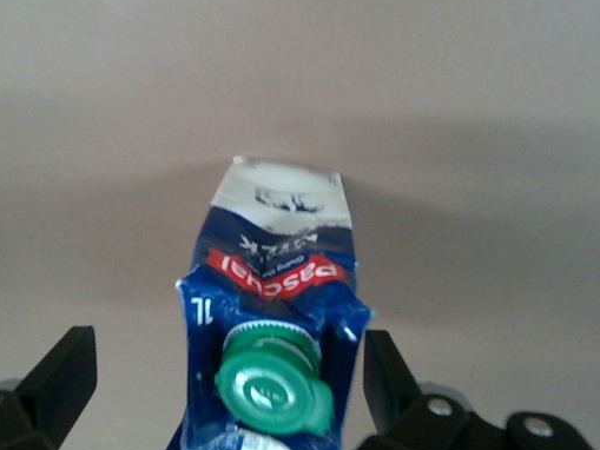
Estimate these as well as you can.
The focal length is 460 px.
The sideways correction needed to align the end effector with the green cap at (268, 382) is 1 cm right.
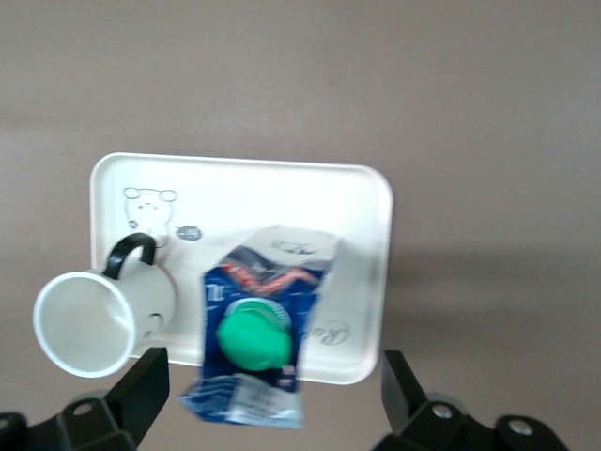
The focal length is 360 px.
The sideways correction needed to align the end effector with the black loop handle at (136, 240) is 14 cm left.
